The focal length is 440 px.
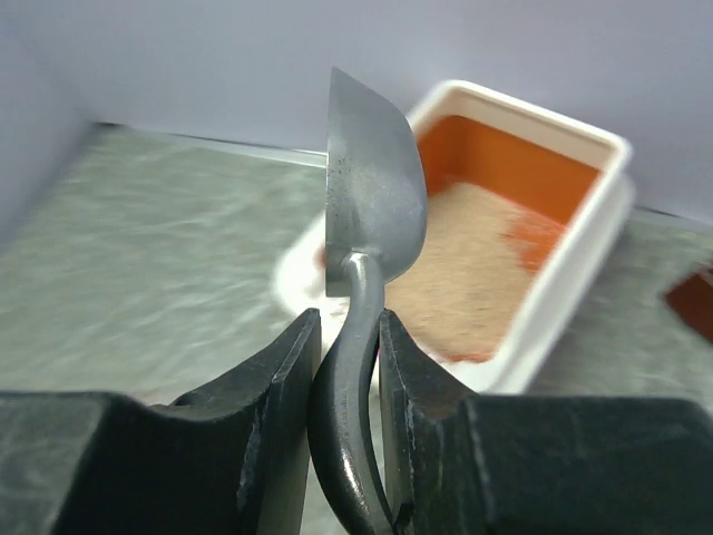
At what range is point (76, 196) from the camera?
29.70 inches

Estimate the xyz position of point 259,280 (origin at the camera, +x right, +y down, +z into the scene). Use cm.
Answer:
(-15.1, 2.1, 62.6)

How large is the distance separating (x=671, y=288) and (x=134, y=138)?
908 millimetres

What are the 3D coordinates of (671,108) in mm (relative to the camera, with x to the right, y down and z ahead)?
(358, -183, 505)

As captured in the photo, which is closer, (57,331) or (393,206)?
(393,206)

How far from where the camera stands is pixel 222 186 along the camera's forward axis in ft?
2.406

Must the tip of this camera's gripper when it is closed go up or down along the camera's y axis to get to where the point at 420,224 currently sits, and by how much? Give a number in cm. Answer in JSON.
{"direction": "up", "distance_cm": 3.4}

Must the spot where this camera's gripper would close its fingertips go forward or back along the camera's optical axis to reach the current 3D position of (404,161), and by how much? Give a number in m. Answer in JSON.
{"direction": "forward", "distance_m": 0.023}

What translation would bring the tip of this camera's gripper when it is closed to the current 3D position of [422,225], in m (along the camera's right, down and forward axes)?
(0.028, -0.034, 0.021)

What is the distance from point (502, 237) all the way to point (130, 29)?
25.09 inches

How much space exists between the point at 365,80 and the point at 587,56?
0.282 meters

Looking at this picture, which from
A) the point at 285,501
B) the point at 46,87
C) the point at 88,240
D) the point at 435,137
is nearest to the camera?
the point at 285,501

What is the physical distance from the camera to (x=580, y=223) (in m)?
0.427

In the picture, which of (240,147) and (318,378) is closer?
(318,378)

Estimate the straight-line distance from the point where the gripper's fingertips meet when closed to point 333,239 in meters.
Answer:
0.029

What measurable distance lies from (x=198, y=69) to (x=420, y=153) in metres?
0.384

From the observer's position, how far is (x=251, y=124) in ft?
2.487

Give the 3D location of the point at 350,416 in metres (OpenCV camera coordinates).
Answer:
(-0.004, 0.038, 0.111)

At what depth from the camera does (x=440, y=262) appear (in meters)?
0.591

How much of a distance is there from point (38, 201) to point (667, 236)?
3.311ft

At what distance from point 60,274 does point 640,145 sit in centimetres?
84.5

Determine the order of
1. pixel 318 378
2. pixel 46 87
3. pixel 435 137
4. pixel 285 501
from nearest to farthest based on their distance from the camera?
pixel 285 501, pixel 318 378, pixel 435 137, pixel 46 87

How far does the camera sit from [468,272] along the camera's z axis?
581 millimetres

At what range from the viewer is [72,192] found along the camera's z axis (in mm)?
762

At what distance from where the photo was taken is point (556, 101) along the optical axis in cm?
54.9

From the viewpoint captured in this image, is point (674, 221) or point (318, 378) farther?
point (674, 221)

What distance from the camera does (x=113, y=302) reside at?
62.8 centimetres
